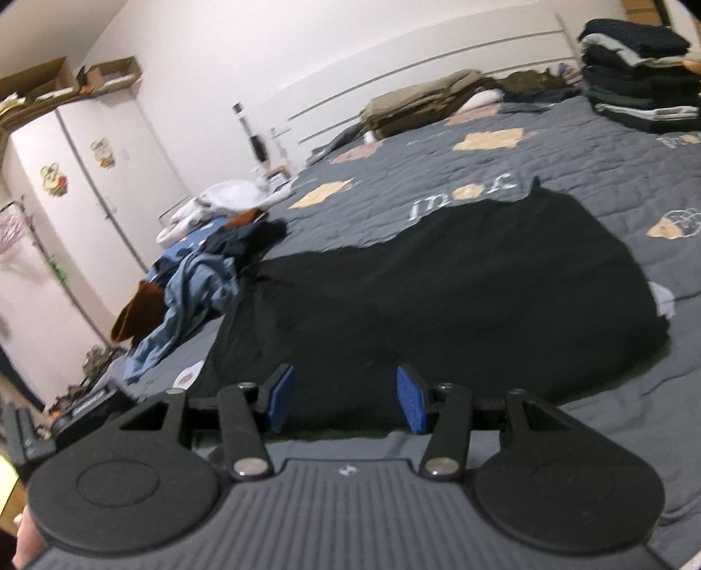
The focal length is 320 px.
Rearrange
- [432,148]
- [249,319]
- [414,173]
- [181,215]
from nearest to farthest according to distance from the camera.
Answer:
[249,319] → [414,173] → [432,148] → [181,215]

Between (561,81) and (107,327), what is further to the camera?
(107,327)

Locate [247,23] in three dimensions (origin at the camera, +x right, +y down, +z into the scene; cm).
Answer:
(-63.7, -173.6, 148.1)

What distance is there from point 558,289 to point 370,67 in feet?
5.86

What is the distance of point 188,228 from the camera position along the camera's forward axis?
1.18 meters

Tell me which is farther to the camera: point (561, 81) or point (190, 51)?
point (190, 51)

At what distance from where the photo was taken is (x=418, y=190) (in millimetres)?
647

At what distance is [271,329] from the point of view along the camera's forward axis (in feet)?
1.28

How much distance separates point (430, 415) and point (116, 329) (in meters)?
0.75

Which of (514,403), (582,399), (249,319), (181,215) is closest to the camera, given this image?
(514,403)

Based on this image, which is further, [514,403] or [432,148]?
[432,148]

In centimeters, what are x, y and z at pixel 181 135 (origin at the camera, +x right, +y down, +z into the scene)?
(-129.2, -123.4, 209.4)

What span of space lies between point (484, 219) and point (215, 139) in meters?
2.28

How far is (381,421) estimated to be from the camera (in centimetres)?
23.0

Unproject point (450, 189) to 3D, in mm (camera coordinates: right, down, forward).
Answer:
(200, -200, 585)

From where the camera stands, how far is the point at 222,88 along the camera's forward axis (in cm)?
181.2

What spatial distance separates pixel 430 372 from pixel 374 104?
4.943 feet

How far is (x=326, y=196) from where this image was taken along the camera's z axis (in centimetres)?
96.9

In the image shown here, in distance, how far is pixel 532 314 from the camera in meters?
0.23

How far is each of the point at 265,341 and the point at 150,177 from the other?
240.1 cm

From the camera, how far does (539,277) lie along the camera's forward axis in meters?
0.26

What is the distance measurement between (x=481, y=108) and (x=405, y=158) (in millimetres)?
664

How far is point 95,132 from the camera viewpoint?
1597mm
